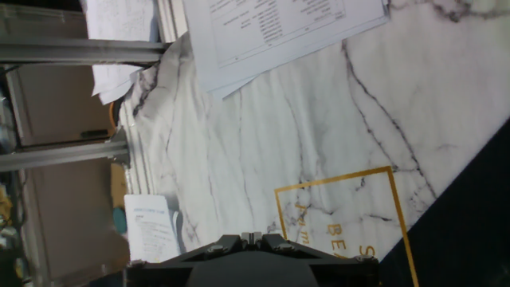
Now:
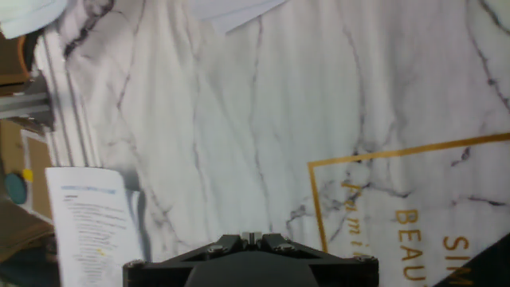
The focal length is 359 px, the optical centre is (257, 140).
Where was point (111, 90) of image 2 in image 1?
[161, 139]
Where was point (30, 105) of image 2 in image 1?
[115, 149]
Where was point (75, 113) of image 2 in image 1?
[142, 155]
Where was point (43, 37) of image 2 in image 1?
[123, 104]
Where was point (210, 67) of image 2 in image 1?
[215, 122]
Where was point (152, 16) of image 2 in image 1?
[182, 88]
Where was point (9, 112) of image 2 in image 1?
[103, 153]
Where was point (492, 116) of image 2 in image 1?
[373, 155]
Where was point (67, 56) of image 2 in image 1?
[134, 116]
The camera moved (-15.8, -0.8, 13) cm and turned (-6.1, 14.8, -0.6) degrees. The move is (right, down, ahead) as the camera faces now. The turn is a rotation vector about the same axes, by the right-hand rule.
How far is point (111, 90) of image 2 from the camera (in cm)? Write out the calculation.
Match in image 1: (161, 139)
Lens distortion: small
Without the rotation = (161, 139) rotated by (6.1, -14.8, 0.6) degrees = (51, 96)
Shift in x = 51 − 111 = -60 px
Pixels from centre = 51 − 257 = -206 px
Depth = (focal length × move right − pixels from centre × move ahead) ÷ shift = (359 × (-15.8) − (-206) × 13) ÷ (-60) = (-5672.2 − (-2678)) ÷ (-60) = -2994.2 ÷ (-60) = 49.9 cm
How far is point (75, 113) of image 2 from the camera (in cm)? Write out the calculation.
Match in image 1: (142, 155)
Lens distortion: small
Without the rotation = (142, 155) rotated by (6.1, -14.8, 0.6) degrees = (27, 114)
Shift in x = 27 − 75 = -48 px
Pixels from centre = 27 − 257 = -230 px
Depth = (focal length × move right − pixels from centre × move ahead) ÷ shift = (359 × (-15.8) − (-230) × 13) ÷ (-48) = (-5672.2 − (-2990)) ÷ (-48) = -2682.2 ÷ (-48) = 55.9 cm
